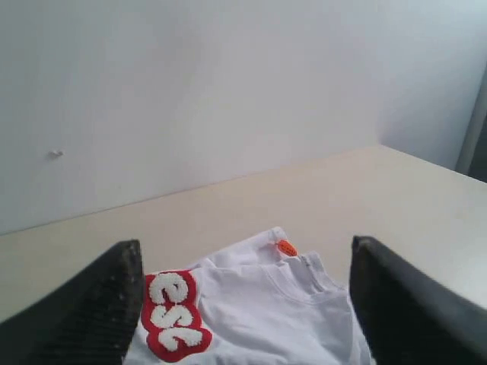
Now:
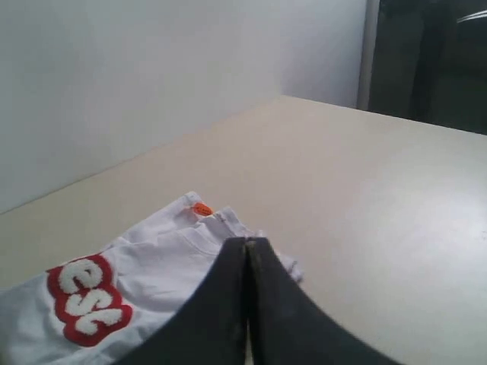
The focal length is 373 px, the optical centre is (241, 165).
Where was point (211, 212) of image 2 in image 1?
[295, 253]
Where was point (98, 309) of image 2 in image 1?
[179, 326]
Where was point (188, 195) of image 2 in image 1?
[274, 230]
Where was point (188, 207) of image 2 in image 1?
[272, 242]
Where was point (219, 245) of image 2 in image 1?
[300, 289]
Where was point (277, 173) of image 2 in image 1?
[367, 227]
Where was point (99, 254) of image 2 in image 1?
[188, 271]
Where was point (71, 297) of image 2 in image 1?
[157, 308]
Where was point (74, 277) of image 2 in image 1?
[163, 289]
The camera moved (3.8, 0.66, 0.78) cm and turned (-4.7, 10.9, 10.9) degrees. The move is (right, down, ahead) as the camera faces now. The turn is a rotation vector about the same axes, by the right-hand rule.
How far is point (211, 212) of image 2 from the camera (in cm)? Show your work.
Same point in image 1: (295, 253)
Lens distortion: small
With the camera's turn undone = (295, 253) rotated by (4.7, -10.9, -10.9) degrees = (236, 216)
Shift in x = 236 − 211 = 25 px
Pixels from centre = 236 − 241 = -5 px
Depth = (focal length × move right − pixels from centre × move ahead) / shift = (373 × 3.8 − (-5) × 0.78) / 25 = (1417.4 − (-3.9)) / 25 = 1421.3 / 25 = 56.9 cm
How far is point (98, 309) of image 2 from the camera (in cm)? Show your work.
Same point in image 1: (179, 326)
Lens distortion: small
With the camera's turn undone = (179, 326) rotated by (4.7, -10.9, -10.9) degrees = (136, 312)
Shift in x = 136 − 98 = 38 px
Pixels from centre = 136 − 241 = -105 px
Depth = (focal length × move right − pixels from centre × move ahead) / shift = (373 × 3.8 − (-105) × 0.78) / 38 = (1417.4 − (-81.9)) / 38 = 1499.3 / 38 = 39.5 cm
